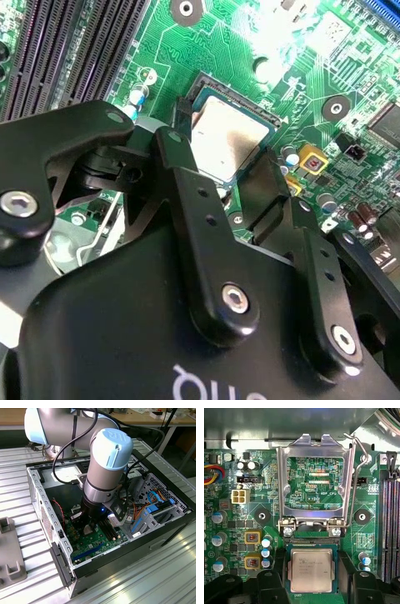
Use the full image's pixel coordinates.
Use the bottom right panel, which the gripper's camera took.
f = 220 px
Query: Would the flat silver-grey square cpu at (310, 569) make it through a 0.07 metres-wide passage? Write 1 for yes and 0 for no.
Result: 1
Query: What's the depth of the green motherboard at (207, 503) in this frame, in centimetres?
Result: 16.0 centimetres
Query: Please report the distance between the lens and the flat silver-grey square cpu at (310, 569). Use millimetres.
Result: 156 millimetres
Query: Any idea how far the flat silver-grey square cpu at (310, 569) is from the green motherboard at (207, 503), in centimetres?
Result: 9.1 centimetres
